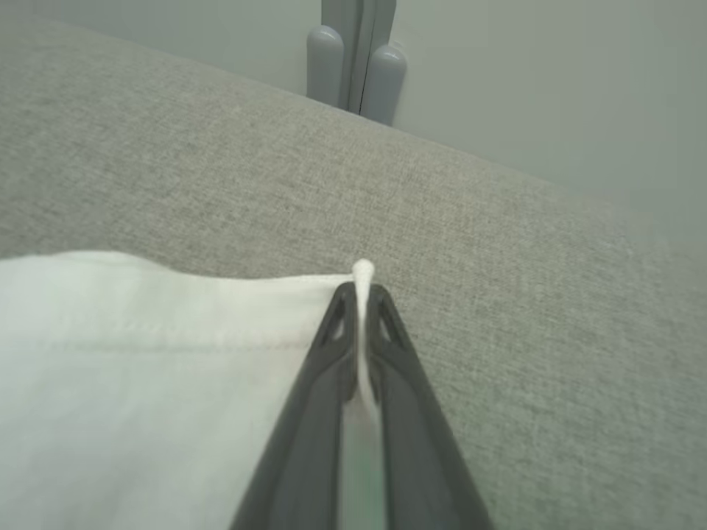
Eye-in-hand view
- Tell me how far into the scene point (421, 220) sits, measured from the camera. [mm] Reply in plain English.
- Estimated at 146 millimeters.
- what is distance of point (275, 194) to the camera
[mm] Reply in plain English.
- It's about 144 millimeters away.
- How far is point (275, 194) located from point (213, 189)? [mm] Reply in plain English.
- Just about 24 millimeters.
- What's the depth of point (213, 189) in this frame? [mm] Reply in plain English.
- 140 millimeters.
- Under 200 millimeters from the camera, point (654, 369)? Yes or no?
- yes
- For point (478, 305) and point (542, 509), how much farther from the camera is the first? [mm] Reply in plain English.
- About 32 millimeters further away.
